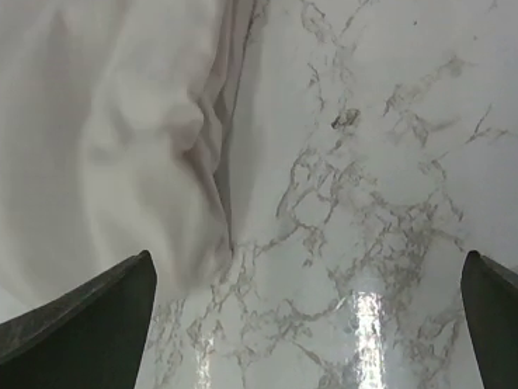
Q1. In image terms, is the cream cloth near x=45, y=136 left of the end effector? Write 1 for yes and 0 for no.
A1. 1

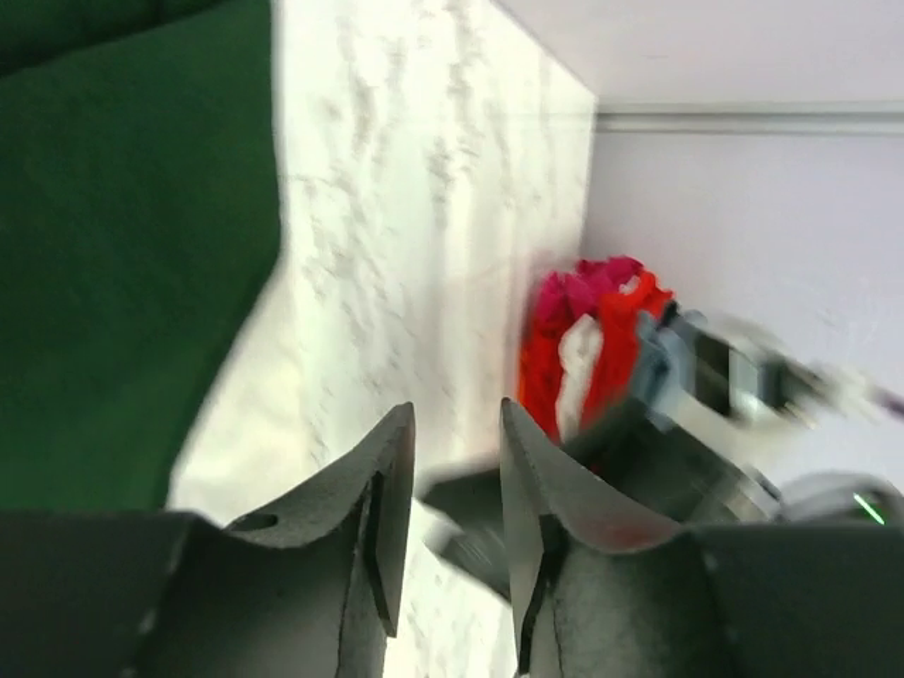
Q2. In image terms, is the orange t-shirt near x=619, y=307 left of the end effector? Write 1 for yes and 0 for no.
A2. 0

